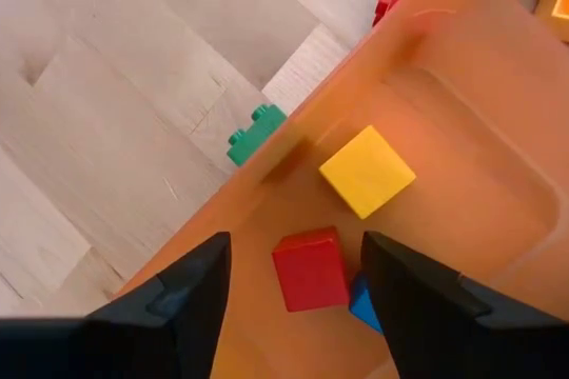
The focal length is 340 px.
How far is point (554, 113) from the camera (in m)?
0.159
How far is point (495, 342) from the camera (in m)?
0.055
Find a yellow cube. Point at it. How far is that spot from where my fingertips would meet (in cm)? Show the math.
Where the fingertips would meet: at (302, 248), depth: about 10.9 cm
Yellow cube: at (366, 171), depth: about 14.7 cm
Forward = object depth - fingertip depth = 14.7 - 10.9 = 3.8 cm
Right of the fingertips: about 3.1 cm
Down from the fingertips: about -2.6 cm
Total distance = sqrt(forward^2 + right^2 + down^2) = sqrt(3.8^2 + 3.1^2 + (-2.6)^2) = 5.6 cm
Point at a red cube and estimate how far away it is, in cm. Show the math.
Location: (310, 267)
Edges: (278, 278), (344, 264)
Apparent size = sqrt((344 - 278)^2 + (278 - 264)^2) = 67 px
Real size: about 3.0 cm
Depth = focal length * real size / apparent size = 340 * 3.0 / 67 = 15.2 cm
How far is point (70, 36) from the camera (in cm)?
20.7
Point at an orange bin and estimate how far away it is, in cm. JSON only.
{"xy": [482, 138], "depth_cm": 16.5}
